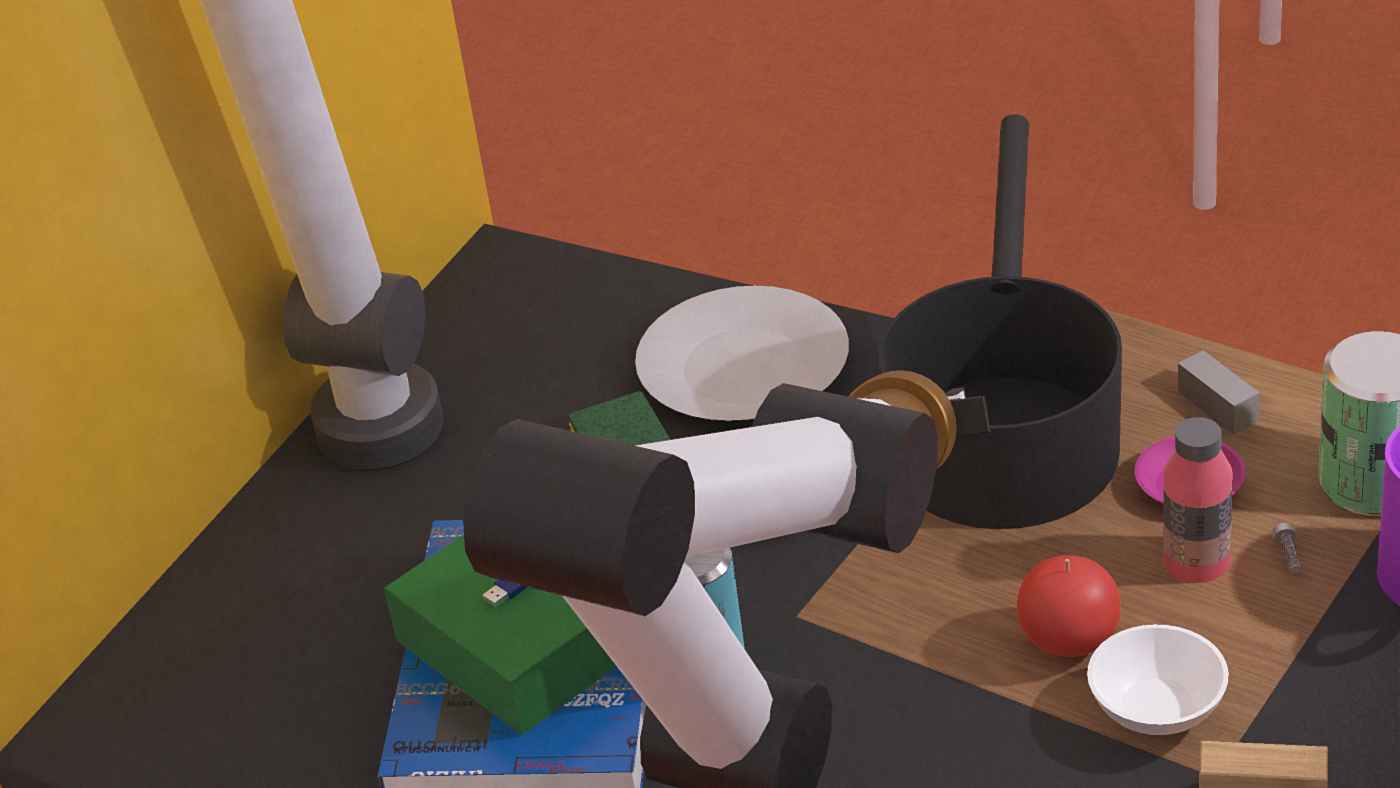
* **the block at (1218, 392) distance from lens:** 1.97 m.
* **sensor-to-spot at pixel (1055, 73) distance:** 3.65 m.
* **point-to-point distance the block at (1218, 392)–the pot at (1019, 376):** 0.15 m.
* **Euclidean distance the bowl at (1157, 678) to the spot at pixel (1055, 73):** 1.96 m.
